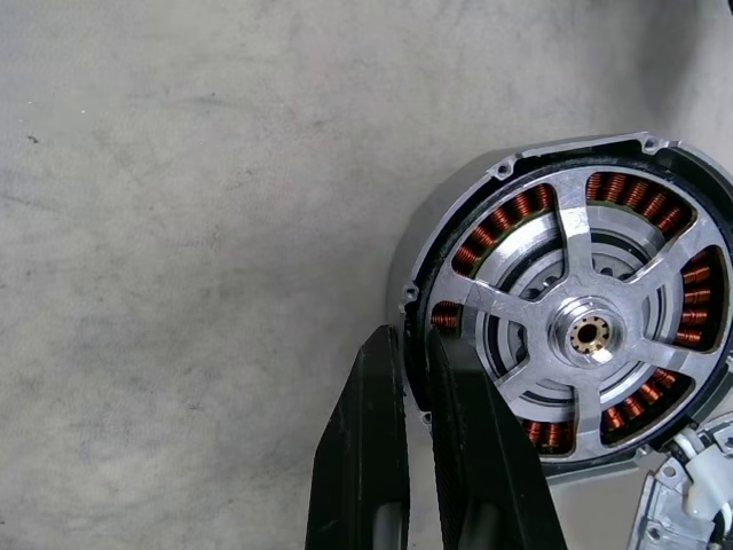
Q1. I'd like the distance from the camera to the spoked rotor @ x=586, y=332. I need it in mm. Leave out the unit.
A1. 98

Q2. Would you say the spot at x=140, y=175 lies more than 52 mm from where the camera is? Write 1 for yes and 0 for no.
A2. 1

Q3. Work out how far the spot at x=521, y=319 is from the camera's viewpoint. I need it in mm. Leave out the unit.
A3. 95

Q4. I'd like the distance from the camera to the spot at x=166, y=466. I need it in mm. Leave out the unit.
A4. 102

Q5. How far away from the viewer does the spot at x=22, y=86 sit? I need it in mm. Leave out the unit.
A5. 85

